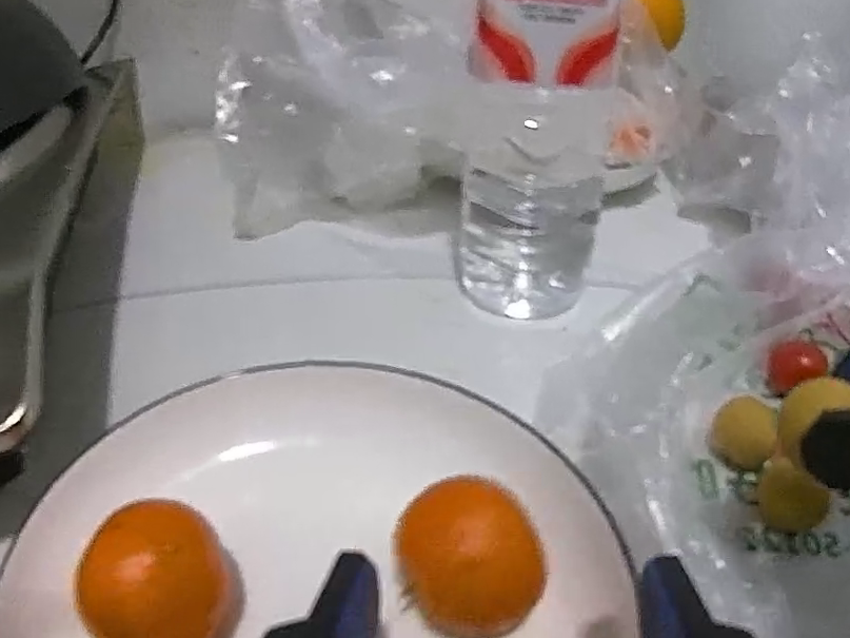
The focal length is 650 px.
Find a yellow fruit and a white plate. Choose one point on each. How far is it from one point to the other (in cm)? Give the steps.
Yellow fruit: at (745, 426), depth ≈ 22.3 cm
White plate: at (305, 464), depth ≈ 20.3 cm
Gap across the image ≈ 15.3 cm
Depth gap = 22.3 - 20.3 = 2.0 cm
Distance = √(gap across the image² + depth gap²) = √(15.3² + 2.0²) = 15.4 cm
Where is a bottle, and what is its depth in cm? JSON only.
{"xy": [539, 107], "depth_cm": 22.7}
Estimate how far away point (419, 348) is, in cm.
27.4
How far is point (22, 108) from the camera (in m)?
0.242
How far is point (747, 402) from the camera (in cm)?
22.9
